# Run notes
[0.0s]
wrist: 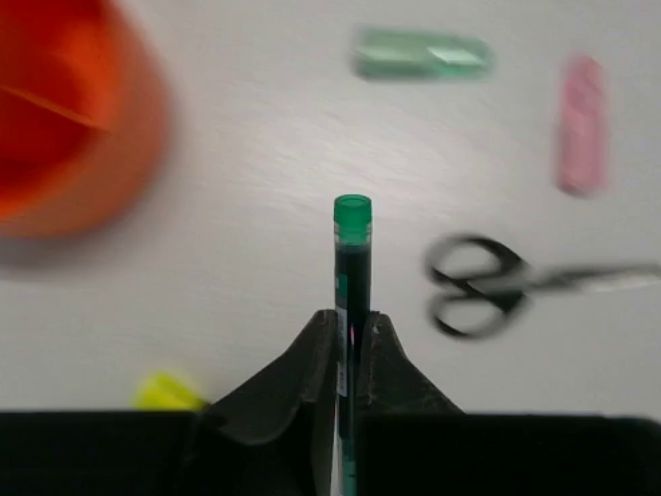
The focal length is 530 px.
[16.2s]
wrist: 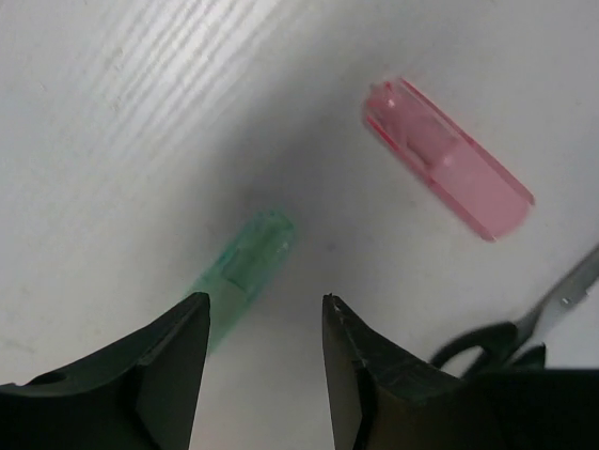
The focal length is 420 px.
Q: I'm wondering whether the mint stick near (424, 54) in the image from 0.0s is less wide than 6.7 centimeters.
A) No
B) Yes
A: B
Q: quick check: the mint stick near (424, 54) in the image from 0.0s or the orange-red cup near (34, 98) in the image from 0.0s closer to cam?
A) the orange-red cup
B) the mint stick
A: A
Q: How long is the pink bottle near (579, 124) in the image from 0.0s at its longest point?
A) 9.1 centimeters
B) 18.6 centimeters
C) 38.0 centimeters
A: A
